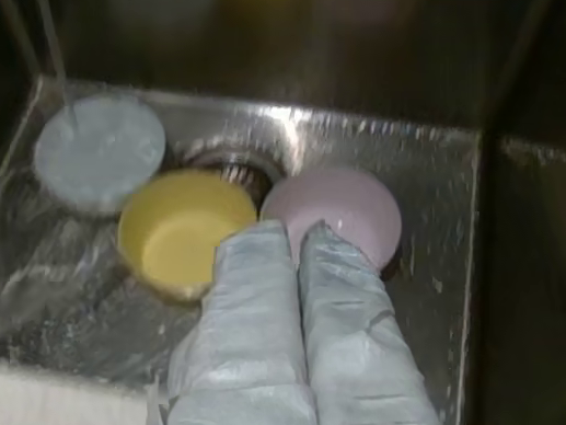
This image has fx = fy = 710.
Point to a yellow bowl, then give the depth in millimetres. [177, 230], 593mm
